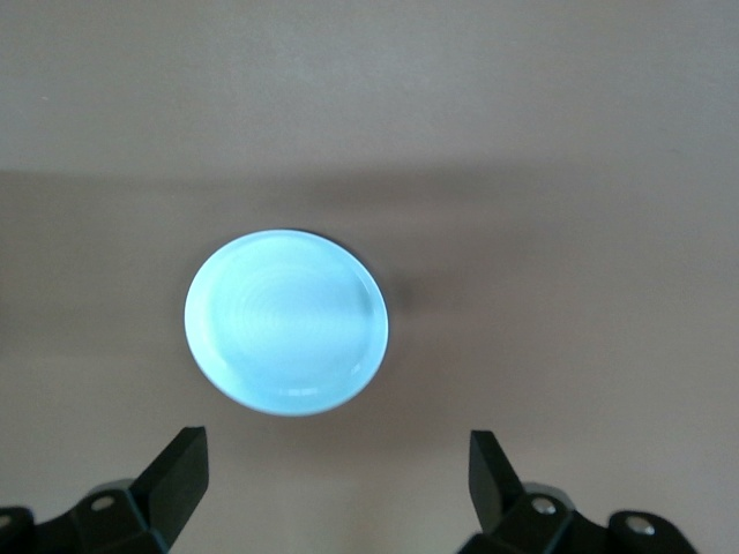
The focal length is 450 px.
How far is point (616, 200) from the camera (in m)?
0.385
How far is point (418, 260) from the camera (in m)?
0.402
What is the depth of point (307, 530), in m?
0.507
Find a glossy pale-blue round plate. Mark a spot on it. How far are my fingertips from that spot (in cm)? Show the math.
Where the fingertips would meet: pixel (343, 441), depth ~ 16.4 cm
Glossy pale-blue round plate: pixel (285, 312), depth ~ 41.7 cm
Forward = object depth - fingertip depth = 41.7 - 16.4 = 25.3 cm
Right of the fingertips ~ -7.0 cm
Down from the fingertips ~ -2.9 cm
Total distance = sqrt(forward**2 + right**2 + down**2) = sqrt(25.3**2 + (-7.0)**2 + (-2.9)**2) = 26.4 cm
